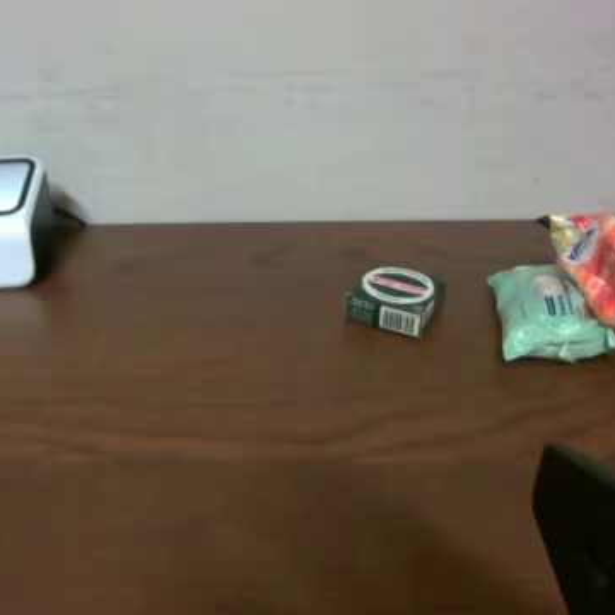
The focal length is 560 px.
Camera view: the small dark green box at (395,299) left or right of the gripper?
The answer is right.

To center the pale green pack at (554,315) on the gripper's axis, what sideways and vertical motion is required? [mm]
The sideways and vertical offset from the gripper's axis to the pale green pack at (554,315) is 220 mm to the right and 96 mm down.

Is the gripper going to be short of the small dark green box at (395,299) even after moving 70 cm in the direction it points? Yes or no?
no

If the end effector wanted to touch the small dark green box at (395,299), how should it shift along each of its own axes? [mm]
It's 119 mm to the right, 103 mm down and 320 mm forward in the gripper's frame.

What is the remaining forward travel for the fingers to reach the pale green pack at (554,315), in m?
Approximately 0.279 m.

